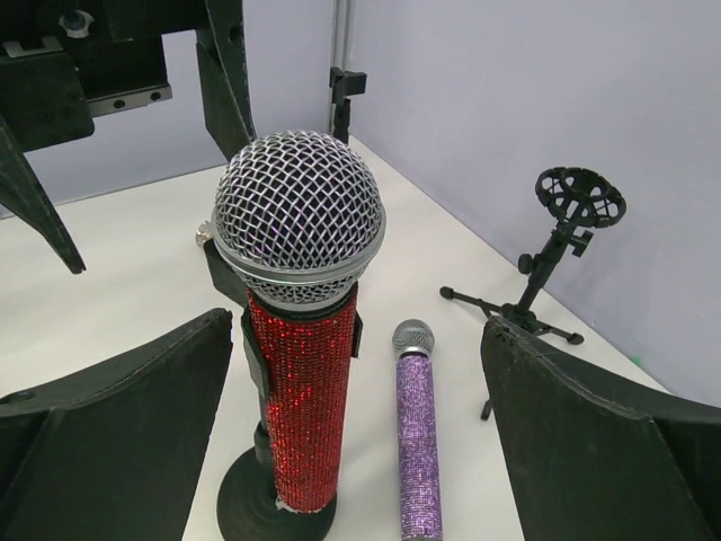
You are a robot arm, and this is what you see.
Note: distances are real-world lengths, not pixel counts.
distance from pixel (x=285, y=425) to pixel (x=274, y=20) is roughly 78 cm
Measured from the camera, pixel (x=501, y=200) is 69 cm away.
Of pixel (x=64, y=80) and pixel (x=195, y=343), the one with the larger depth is pixel (x=64, y=80).
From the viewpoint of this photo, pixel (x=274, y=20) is 77 cm away.
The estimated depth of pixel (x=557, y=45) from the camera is 54 cm.
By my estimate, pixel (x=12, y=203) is 19 cm from the camera.
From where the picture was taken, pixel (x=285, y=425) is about 19 cm away.
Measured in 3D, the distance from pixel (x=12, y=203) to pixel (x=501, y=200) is 62 cm.
